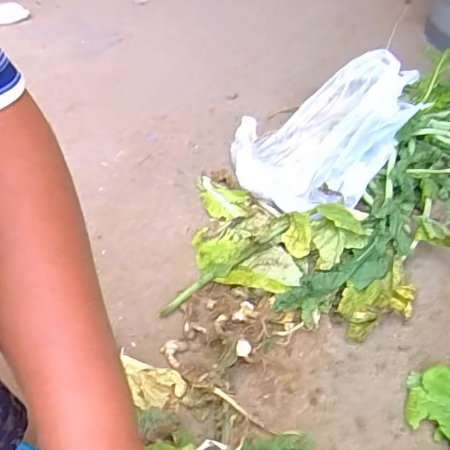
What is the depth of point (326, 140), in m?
0.552
